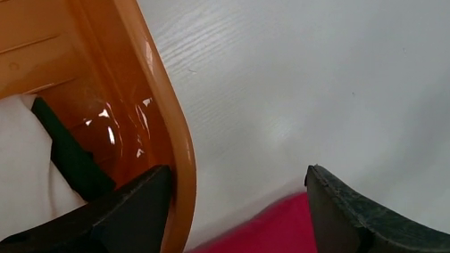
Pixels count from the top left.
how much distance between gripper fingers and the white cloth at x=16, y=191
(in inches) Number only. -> 5.5
